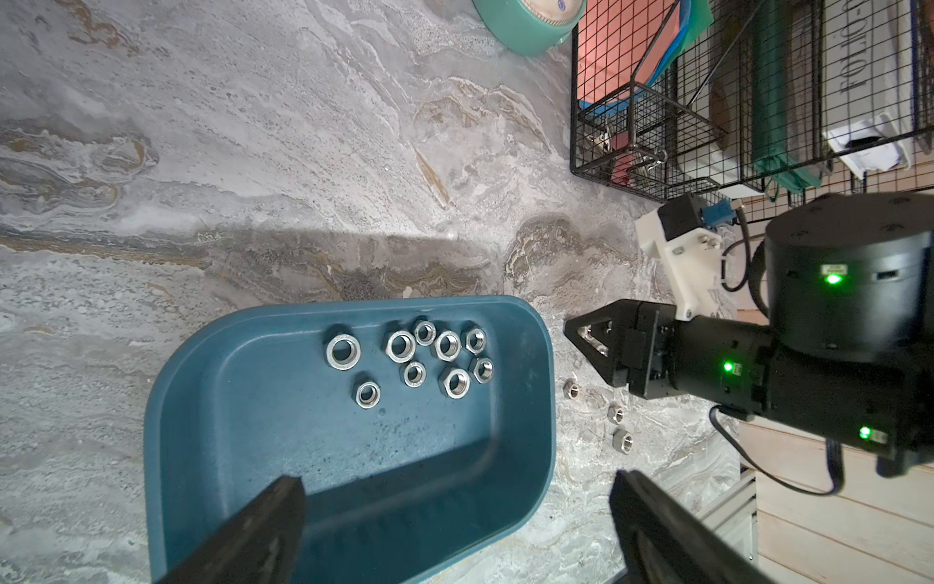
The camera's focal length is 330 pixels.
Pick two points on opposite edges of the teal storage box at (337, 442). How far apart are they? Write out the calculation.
Real size: about 24.7 cm
Edges: (144, 449), (554, 435)
Size in pixels = sqrt((554 - 144)^2 + (449 - 435)^2) = 410 px
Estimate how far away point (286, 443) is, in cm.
22.1
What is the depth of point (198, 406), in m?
0.19
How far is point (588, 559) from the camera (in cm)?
37.6
